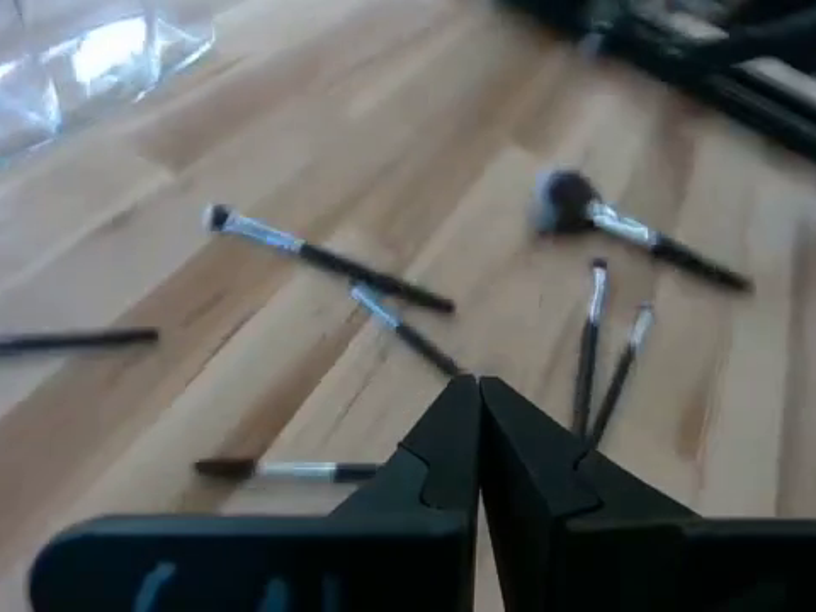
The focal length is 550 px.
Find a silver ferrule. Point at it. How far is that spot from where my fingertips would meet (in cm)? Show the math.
Where the fingertips would meet: at (485, 407), depth ≈ 11.0 cm
Silver ferrule: at (621, 226), depth ≈ 35.3 cm
Ahead = object depth − fingertip depth = 35.3 − 11.0 = 24.3 cm
Right of the fingertips ≈ 11.0 cm
Down from the fingertips ≈ -7.3 cm
Distance = √(ahead² + right² + down²) = √(24.3² + 11.0² + (-7.3)²) = 27.7 cm
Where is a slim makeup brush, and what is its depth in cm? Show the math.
Pixel: (223, 221)
Edges: (204, 213), (453, 303)
Span in pixels = √((453 − 204)² + (303 − 213)²) = 265 px
Real span ≈ 13.6 cm
Distance = focal length × real span / span in pixels = 550 × 13.6 / 265 = 28.2 cm
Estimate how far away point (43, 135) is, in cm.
28.4
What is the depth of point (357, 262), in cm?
29.1
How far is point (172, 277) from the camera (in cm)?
25.7
